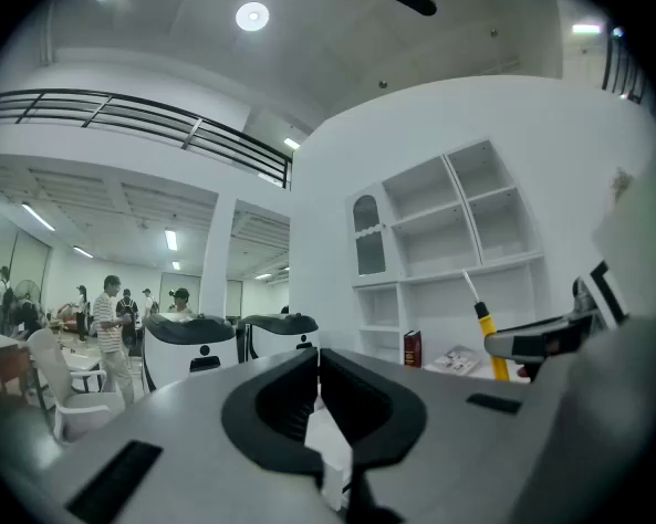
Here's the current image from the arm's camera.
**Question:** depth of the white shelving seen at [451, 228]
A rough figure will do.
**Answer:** 3 feet

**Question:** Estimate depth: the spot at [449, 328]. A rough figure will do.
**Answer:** 3 feet

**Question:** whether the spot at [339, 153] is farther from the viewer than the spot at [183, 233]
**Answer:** nope

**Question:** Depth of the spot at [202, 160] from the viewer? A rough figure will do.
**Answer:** 5 feet

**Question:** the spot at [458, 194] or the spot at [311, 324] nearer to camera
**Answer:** the spot at [458, 194]

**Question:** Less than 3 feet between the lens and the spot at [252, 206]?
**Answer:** nope

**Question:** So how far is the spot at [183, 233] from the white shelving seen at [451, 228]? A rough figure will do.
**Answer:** 14 feet

